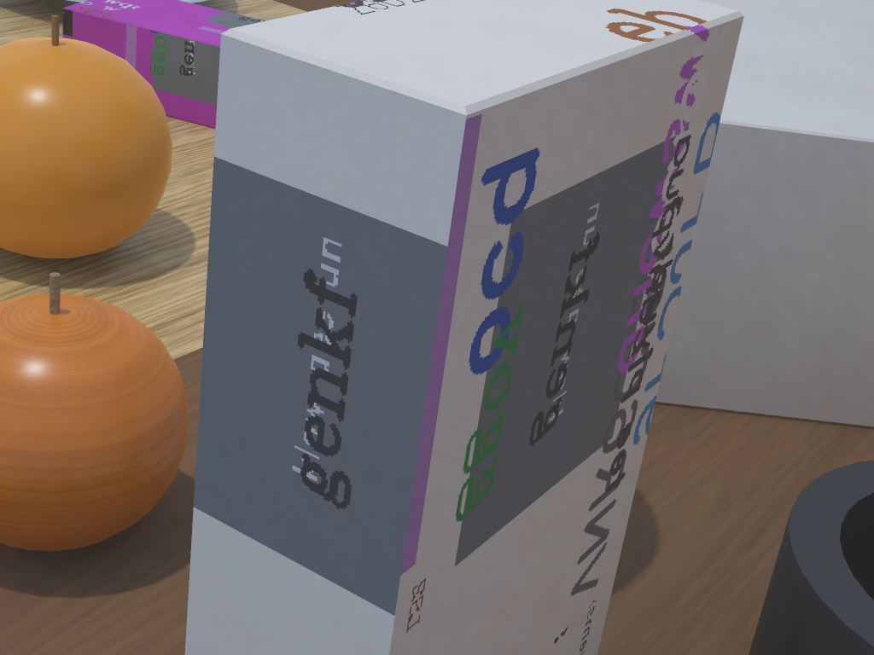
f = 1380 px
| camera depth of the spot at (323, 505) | 202 mm |
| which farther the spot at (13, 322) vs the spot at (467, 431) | the spot at (13, 322) |
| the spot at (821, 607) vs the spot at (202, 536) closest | the spot at (202, 536) |
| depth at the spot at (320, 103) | 179 mm |
